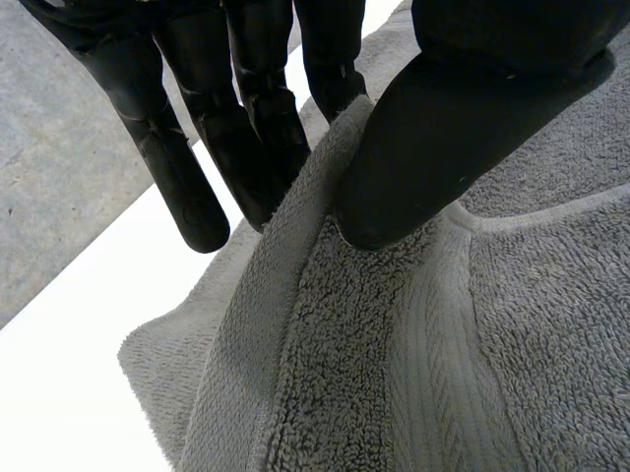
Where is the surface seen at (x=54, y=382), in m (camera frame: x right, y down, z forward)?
(-0.247, 0.135, 0.361)

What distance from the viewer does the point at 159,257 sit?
1.487ft

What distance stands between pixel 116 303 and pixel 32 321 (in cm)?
15.3

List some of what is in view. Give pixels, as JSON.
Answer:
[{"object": "towel", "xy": [394, 344]}]

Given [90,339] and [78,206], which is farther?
[78,206]

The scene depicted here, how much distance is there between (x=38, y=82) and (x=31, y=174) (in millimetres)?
120

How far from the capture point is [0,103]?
18.81 inches

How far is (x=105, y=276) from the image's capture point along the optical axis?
467mm

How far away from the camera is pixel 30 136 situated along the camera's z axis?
19.77 inches

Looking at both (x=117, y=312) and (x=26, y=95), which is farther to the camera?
(x=26, y=95)

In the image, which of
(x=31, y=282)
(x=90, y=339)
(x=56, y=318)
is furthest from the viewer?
(x=31, y=282)

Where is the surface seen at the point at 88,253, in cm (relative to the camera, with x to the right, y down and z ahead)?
(-32.0, 2.0, 53.9)

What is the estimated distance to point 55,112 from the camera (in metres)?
0.515

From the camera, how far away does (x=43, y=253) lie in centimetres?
53.4

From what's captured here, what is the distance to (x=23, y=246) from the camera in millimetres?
517

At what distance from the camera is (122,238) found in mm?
521

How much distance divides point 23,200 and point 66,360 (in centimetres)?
25.8

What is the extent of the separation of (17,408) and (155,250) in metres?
0.199
